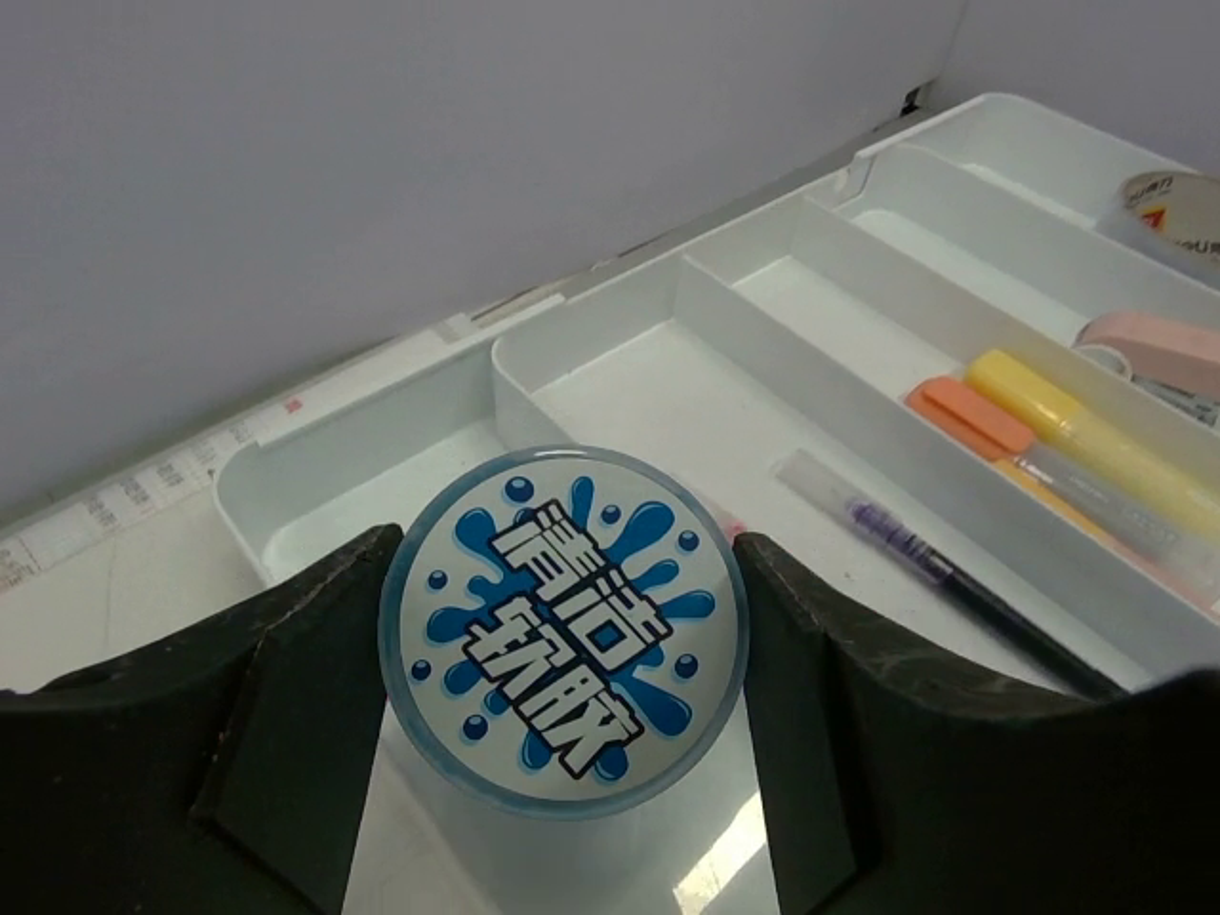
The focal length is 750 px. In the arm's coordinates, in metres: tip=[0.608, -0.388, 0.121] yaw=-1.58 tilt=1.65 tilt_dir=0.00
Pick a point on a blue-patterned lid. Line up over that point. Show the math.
Blue-patterned lid: at (565, 633)
Going straight down, the gripper lands at: (568, 548)
Offset right in the picture ≈ -0.001 m
Offset up in the picture ≈ -0.026 m
Picture right, in the arm's axes = (cos(yaw), sin(yaw)) = (cos(-1.58), sin(-1.58)) = (-0.009, -1.000)
Picture up, in the arm's axes = (-sin(yaw), cos(yaw)) = (1.000, -0.009)
Move = offset right · picture right + offset up · picture up = -0.001 · (-0.009, -1.000) + (-0.026) · (1.000, -0.009) = (-0.026, 0.001) m
Goal = tip + move = (0.608, -0.388) + (-0.026, 0.001) = (0.582, -0.387) m
Distance to move = √((-0.026)² + 0.001²) = 0.026 m
Lined up already (within 0.02 m)? 0.026 ≥ 0.02, so no
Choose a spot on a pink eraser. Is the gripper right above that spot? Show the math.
Pink eraser: at (1175, 353)
Going straight down, the gripper lands at: (568, 548)
Offset right in the picture ≈ 0.226 m
Offset up in the picture ≈ 0.134 m
Picture right, in the arm's axes = (cos(yaw), sin(yaw)) = (cos(-1.58), sin(-1.58)) = (-0.009, -1.000)
Picture up, in the arm's axes = (-sin(yaw), cos(yaw)) = (1.000, -0.009)
Move = offset right · picture right + offset up · picture up = 0.226 · (-0.009, -1.000) + 0.134 · (1.000, -0.009) = (0.132, -0.227) m
Goal = tip + move = (0.608, -0.388) + (0.132, -0.227) = (0.740, -0.615) m
Distance to move = √(0.132² + (-0.227)²) = 0.263 m
Lined up (within 0.02 m)? 0.263 ≥ 0.02, so no
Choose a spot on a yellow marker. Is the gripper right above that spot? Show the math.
Yellow marker: at (1060, 420)
Going straight down, the gripper lands at: (568, 548)
Offset right in the picture ≈ 0.181 m
Offset up in the picture ≈ 0.114 m
Picture right, in the arm's axes = (cos(yaw), sin(yaw)) = (cos(-1.58), sin(-1.58)) = (-0.009, -1.000)
Picture up, in the arm's axes = (-sin(yaw), cos(yaw)) = (1.000, -0.009)
Move = offset right · picture right + offset up · picture up = 0.181 · (-0.009, -1.000) + 0.114 · (1.000, -0.009) = (0.112, -0.182) m
Goal = tip + move = (0.608, -0.388) + (0.112, -0.182) = (0.720, -0.570) m
Distance to move = √(0.112² + (-0.182)²) = 0.214 m
Lined up (within 0.02 m)? 0.214 ≥ 0.02, so no
